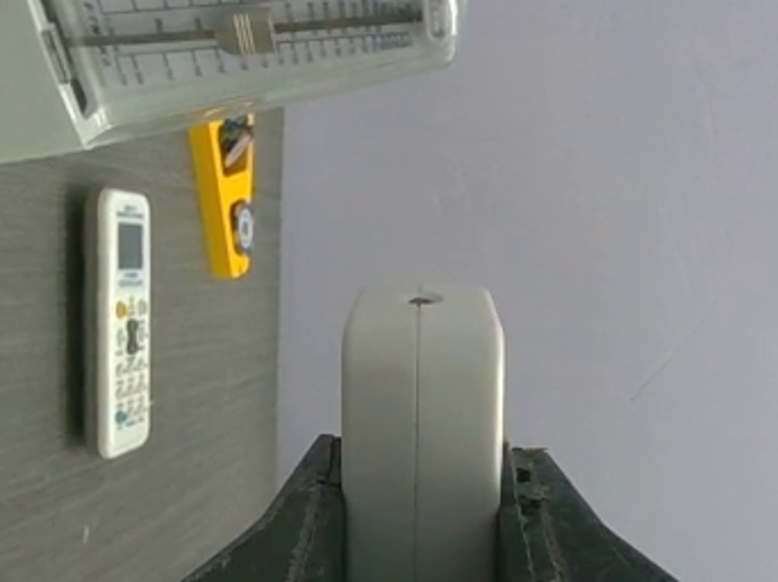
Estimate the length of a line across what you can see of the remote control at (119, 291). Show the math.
Actual span ≈ 12.9 cm
Opposite edges: (119, 192), (119, 453)
Apparent span = 453 - 192 = 261 px
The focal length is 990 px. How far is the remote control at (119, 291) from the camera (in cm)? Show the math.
Depth = focal length × actual span / apparent span = 990 × 12.9 / 261 = 48.9 cm
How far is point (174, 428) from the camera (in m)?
0.618
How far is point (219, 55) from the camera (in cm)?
33.5
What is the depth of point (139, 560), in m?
0.572
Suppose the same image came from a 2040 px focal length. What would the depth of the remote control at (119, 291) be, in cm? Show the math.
Depth = focal length × actual span / apparent span = 2040 × 12.9 / 261 = 100.8 cm
